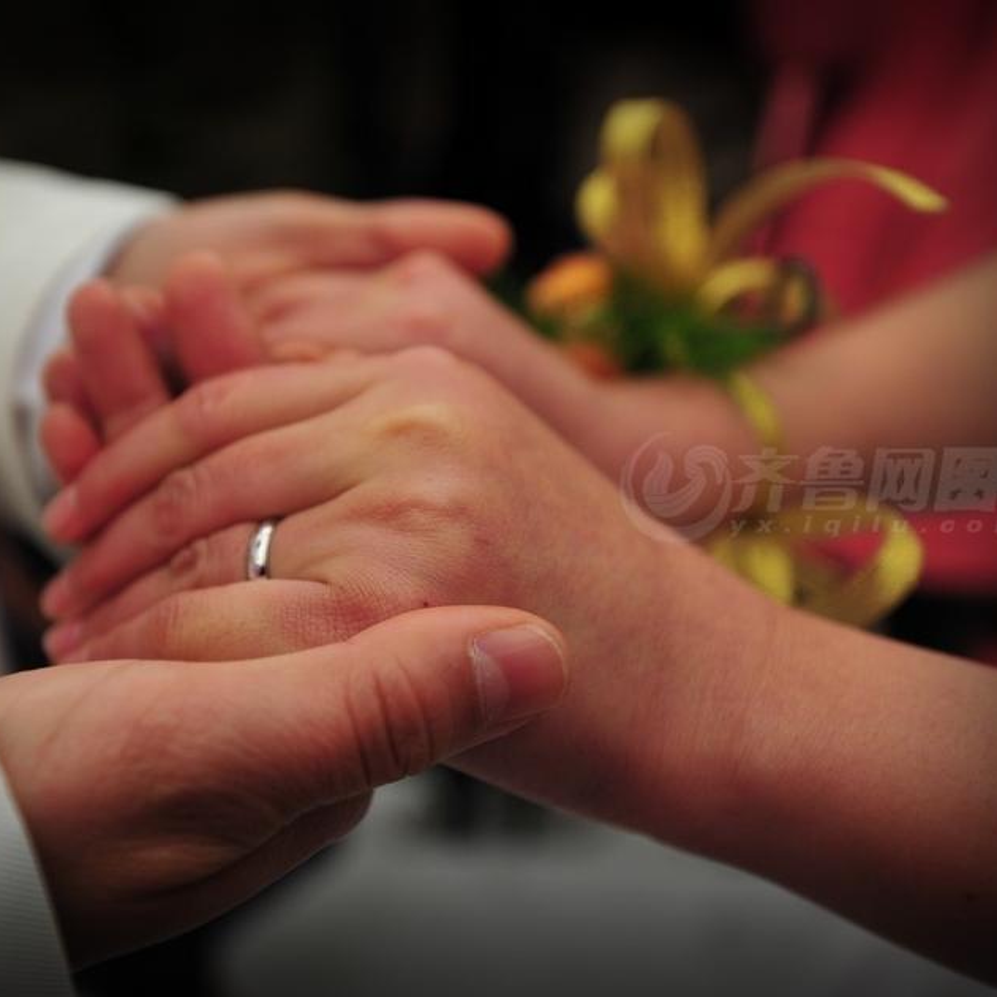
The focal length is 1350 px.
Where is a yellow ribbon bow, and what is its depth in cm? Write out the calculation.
Location: (714, 275)
Endpoints: (634, 105), (861, 621)
Size in the image = sqrt((861 - 634)^2 + (621 - 105)^2) = 564 px
Actual size: about 16.0 cm
Distance from the camera = focal length * actual size / size in the image = 1350 * 16.0 / 564 = 38.3 cm
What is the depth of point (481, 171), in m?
0.560
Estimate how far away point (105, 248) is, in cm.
40.0
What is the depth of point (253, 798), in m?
0.247
